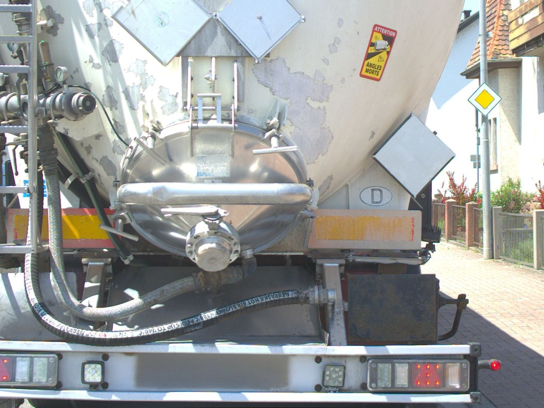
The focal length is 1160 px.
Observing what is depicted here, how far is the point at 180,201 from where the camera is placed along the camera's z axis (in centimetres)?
475

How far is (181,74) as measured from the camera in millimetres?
5024

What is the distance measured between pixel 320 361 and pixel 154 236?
39.9 inches

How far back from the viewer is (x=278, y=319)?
5677 millimetres

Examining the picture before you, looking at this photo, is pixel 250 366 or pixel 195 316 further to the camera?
pixel 195 316

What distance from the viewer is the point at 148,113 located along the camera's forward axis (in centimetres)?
508

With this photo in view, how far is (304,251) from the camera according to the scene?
574cm

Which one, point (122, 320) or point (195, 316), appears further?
point (195, 316)

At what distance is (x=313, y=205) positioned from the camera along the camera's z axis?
480 centimetres

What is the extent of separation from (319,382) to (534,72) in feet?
84.0

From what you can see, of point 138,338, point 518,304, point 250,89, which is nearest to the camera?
point 250,89

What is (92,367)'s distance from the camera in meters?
5.04

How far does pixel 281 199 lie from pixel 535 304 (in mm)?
8693

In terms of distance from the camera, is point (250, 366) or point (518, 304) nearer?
point (250, 366)

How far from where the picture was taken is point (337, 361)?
503 centimetres

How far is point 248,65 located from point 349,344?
4.65ft

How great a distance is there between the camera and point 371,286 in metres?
5.71

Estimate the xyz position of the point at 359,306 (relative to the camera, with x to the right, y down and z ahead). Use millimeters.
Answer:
(401, 466, 5351)

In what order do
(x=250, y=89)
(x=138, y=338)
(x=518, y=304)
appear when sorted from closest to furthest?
(x=250, y=89) → (x=138, y=338) → (x=518, y=304)

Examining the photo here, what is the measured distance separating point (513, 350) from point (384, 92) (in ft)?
17.6

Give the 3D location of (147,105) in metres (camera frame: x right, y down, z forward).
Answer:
(-0.55, -0.43, 5.11)

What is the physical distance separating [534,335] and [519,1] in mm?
21080

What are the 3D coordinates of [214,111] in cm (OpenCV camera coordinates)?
(-25, -40, 504)
